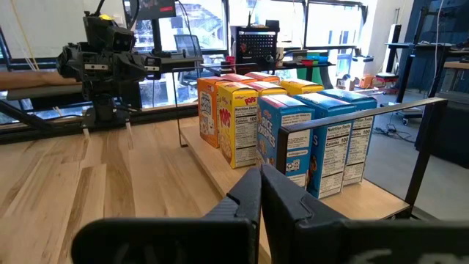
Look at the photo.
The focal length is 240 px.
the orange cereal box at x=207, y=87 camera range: 16.6 inches
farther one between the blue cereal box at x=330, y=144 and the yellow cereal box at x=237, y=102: The yellow cereal box
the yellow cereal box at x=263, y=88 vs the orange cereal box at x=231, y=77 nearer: The yellow cereal box
